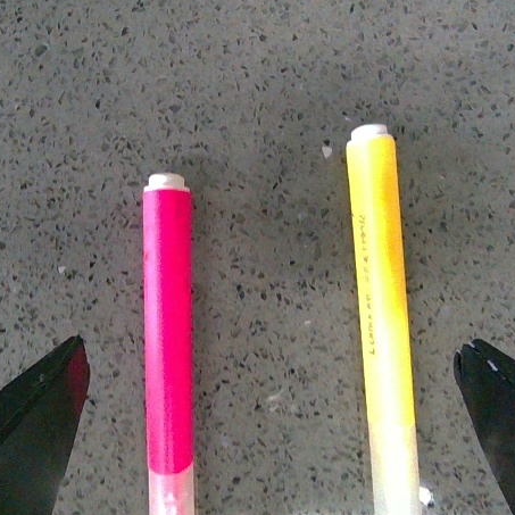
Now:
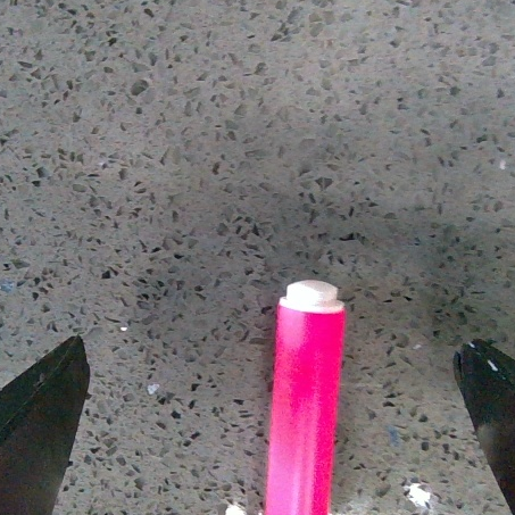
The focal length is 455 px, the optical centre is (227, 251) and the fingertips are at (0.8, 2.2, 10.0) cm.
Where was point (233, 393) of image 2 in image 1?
[120, 266]
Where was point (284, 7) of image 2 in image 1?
out of view
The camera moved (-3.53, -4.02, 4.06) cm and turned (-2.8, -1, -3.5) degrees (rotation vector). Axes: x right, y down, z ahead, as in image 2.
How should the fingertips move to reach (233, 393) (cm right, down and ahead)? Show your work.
Same point in image 1: (120, 266)
Lens distortion: small
Corrected for the turn = (120, 266) rotated by (2.8, 1, 3.5) degrees = (128, 237)
Parallax in y = 237 - 393 = -156 px
Pixels from centre = 237 - 251 = -14 px
Depth = (focal length * move down - pixels from centre * move ahead) / parallax = (455 * (-4.02) - (-14) * 4.06) / (-156) = (-1829.1 - (-56.84)) / (-156) = -1772.26 / (-156) = 11.4 cm
Right of the camera = (x - centre x) * depth / focal length = (233 - 227) * 11.4 / 455 = 0.2 cm
Down from the camera = (y - centre y) * depth / focal length = (393 - 251) * 11.4 / 455 = 3.6 cm
From the fingertips = (right, down, depth) - fingertips = (0.2, 3.6, 11.4) - (0.8, 2.2, 10.0) = (-0.6, 1.4, 1.4) cm
Is that point where the fingertips would close? maybe
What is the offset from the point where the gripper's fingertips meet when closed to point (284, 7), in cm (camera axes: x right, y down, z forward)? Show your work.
Same point in image 1: out of view, so can't triangulate
Depth ≈ 10.9 cm
Right of the camera = (x - centre x) * depth / focal length = (284 - 227) * 10.9 / 455 = 1.4 cm
Down from the camera = (y - centre y) * depth / focal length = (7 - 251) * 10.9 / 455 = -5.8 cm
From the fingertips = (right, down, depth) - fingertips = (1.4, -5.8, 10.9) - (0.8, 2.2, 10.0) = (0.6, -8.0, 0.9) cm
Is that point where the fingertips would close? no
